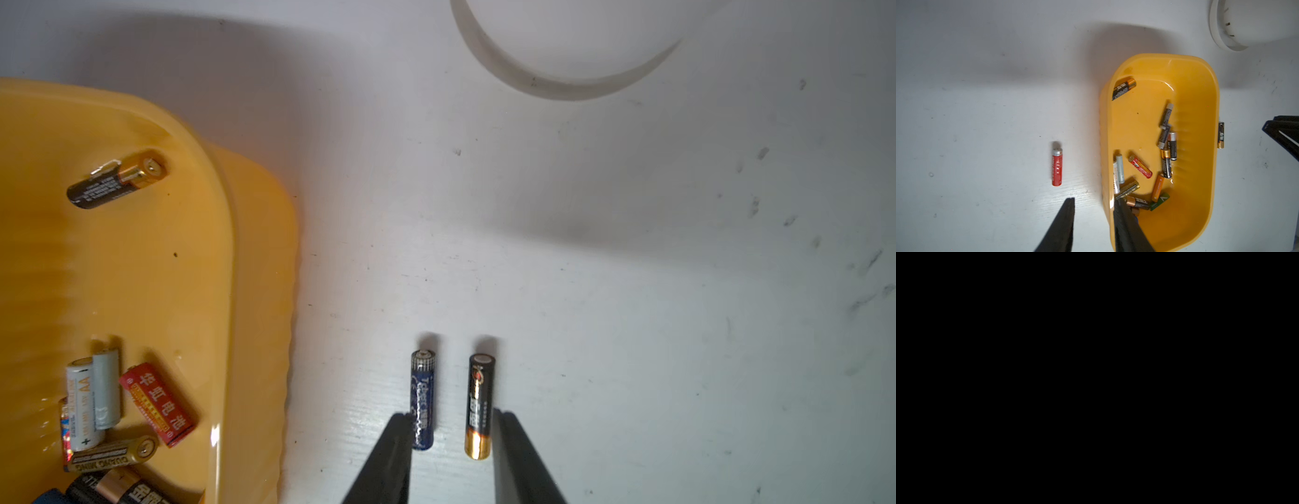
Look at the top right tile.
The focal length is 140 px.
the red battery at pixel (1057, 167)–the bench at pixel (982, 109) distance	112 millimetres
depth to the bench at pixel (982, 109)	171 millimetres
the red battery at pixel (1057, 167) range from camera	191 millimetres
lens-to-yellow storage box at pixel (1139, 122) distance	231 millimetres
the spot at pixel (1161, 153) depth value	243 millimetres
estimated 3D distance, the spot at pixel (1212, 223) to the yellow storage box at pixel (1139, 122)	290 millimetres
proximity winner the spot at pixel (1203, 51) vs the spot at pixel (1055, 131)	the spot at pixel (1055, 131)
